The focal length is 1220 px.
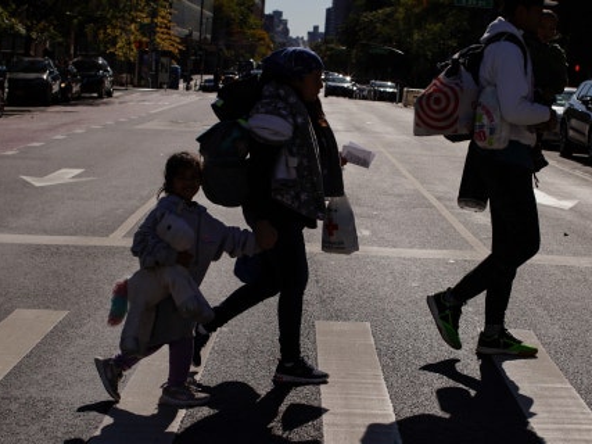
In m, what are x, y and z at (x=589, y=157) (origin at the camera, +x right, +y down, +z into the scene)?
(6.03, -1.32, 25.00)

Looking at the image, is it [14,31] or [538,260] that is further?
[14,31]

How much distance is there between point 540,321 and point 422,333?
3.33ft

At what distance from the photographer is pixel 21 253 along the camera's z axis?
9997 mm

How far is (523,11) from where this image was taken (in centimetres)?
673

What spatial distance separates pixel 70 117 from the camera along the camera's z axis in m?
35.1

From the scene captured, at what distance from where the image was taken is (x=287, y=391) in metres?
6.05

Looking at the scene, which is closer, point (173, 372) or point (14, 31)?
point (173, 372)

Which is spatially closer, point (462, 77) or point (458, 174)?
point (462, 77)

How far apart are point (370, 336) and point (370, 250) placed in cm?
370

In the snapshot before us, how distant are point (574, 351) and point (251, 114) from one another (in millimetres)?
2672

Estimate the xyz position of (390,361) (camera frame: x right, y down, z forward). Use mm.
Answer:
(519, 767, 6731)

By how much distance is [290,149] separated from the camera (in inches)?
231

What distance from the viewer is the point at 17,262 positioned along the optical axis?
9511mm

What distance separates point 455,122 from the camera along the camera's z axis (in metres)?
6.72

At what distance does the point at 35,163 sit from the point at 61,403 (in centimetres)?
1324

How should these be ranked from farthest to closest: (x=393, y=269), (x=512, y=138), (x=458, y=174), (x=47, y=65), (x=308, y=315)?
(x=47, y=65) → (x=458, y=174) → (x=393, y=269) → (x=308, y=315) → (x=512, y=138)

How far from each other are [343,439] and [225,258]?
4963 mm

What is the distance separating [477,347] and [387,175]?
12013 mm

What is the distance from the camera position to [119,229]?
38.0 ft

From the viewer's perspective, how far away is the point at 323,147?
6120 mm

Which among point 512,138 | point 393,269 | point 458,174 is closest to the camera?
point 512,138

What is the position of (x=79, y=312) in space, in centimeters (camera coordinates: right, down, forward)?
(-136, 57, 773)
